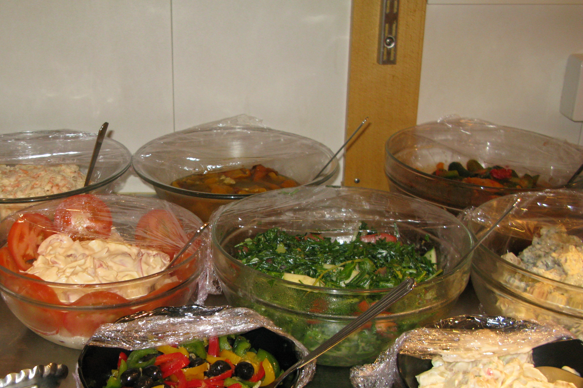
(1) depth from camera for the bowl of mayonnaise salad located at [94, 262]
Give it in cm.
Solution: roughly 89.8 centimeters
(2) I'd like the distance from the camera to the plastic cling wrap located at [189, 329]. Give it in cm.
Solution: roughly 79.3 centimeters
